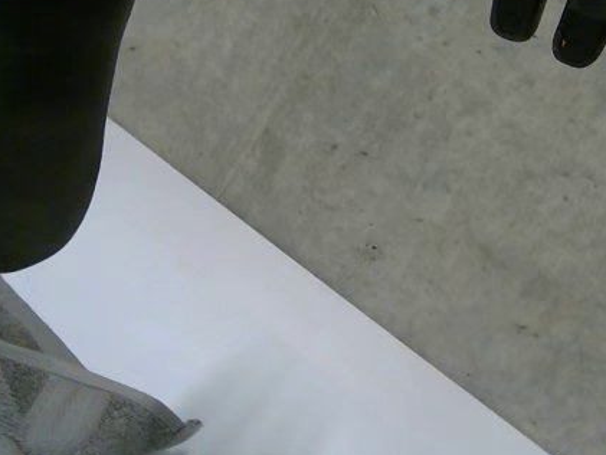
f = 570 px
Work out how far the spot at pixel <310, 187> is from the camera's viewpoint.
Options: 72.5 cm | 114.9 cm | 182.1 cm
72.5 cm

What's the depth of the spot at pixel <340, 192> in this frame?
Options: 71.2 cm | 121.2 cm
71.2 cm

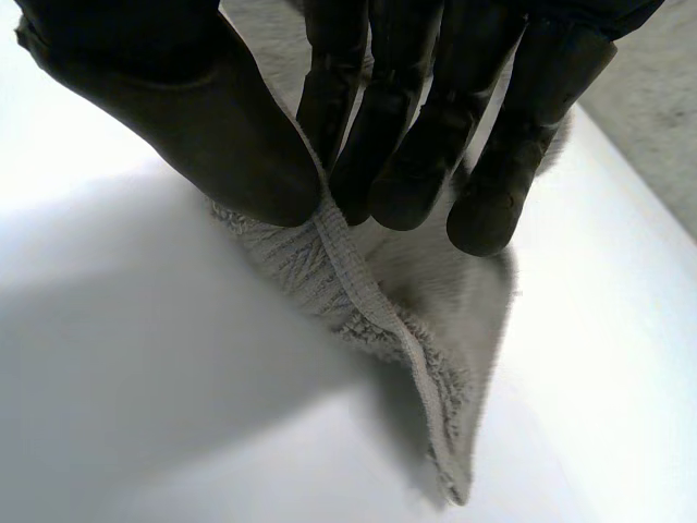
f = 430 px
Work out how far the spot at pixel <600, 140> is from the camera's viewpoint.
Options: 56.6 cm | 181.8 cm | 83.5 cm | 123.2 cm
56.6 cm

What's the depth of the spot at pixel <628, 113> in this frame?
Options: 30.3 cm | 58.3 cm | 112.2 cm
58.3 cm

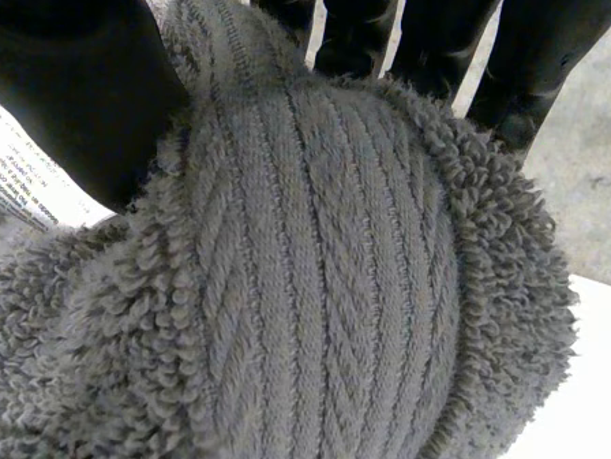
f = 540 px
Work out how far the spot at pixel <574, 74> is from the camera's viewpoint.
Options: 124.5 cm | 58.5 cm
58.5 cm

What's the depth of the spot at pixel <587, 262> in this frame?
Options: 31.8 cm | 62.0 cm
62.0 cm

